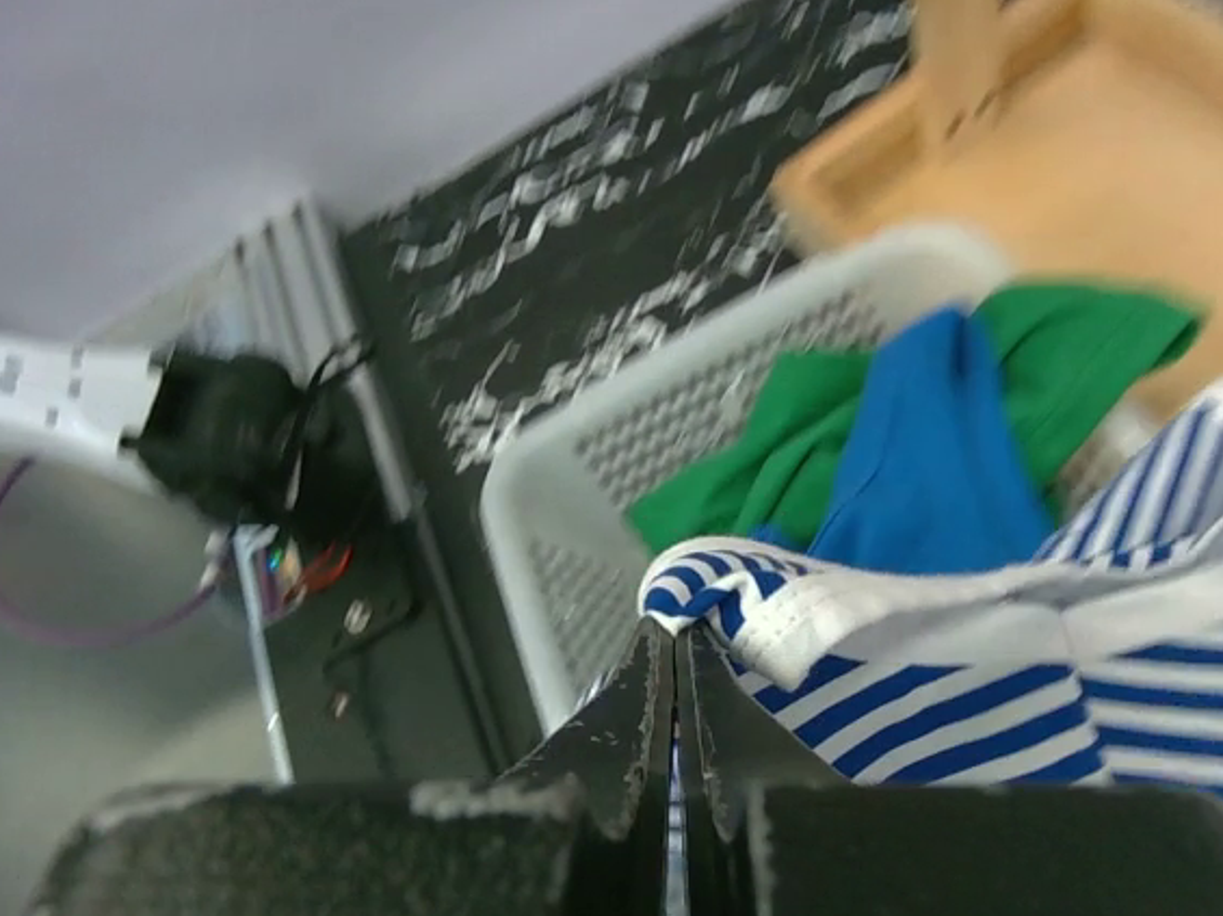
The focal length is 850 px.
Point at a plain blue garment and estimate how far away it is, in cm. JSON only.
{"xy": [934, 494], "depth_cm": 32.4}
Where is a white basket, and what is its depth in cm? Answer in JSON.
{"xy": [570, 557], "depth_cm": 42.6}
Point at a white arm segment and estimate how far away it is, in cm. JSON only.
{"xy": [63, 401], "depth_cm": 41.9}
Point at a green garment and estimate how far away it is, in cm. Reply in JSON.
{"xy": [1074, 341], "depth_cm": 33.3}
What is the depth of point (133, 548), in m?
0.616
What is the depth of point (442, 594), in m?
0.521
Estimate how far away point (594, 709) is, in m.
0.101
